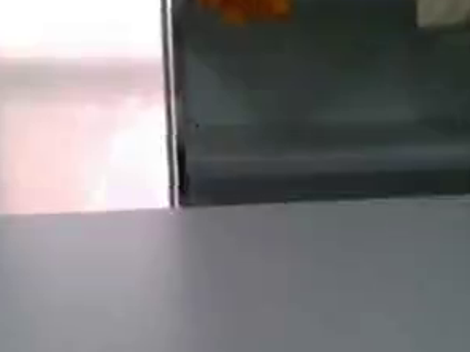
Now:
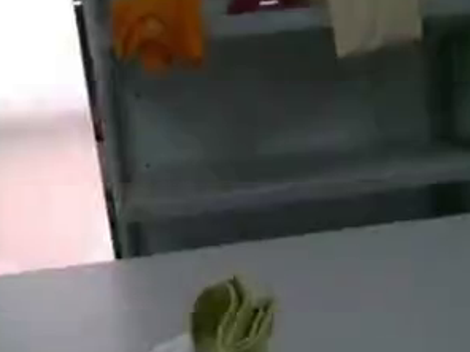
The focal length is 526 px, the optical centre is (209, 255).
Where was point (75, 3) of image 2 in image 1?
out of view
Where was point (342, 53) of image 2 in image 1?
[422, 22]
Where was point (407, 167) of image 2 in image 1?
[468, 147]
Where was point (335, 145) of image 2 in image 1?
[386, 121]
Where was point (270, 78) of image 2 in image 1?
[331, 46]
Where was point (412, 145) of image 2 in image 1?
[464, 127]
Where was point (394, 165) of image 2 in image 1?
[454, 145]
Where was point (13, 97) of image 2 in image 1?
[60, 41]
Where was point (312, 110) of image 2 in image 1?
[367, 83]
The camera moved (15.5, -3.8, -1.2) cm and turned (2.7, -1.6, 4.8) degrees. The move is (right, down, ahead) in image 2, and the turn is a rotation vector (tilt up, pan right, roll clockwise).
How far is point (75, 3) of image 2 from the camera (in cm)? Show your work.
In image 1: out of view, so can't triangulate
Depth by eye ≈ 92.9 cm
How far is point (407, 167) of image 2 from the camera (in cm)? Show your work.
In image 1: (468, 147)
Lens distortion: small
Corrected for the turn = (468, 147) rotated by (-2.7, 1.6, -4.8) degrees = (475, 149)
Shift in x = 475 - 407 = 68 px
Pixels from centre = 475 - 209 = 266 px
Depth = (focal length × move right - pixels from centre × move ahead) / shift = (526 × 15.5 - 266 × (-1.2)) / 68 = (8153 - (-319.2)) / 68 = 8472.2 / 68 = 124.6 cm
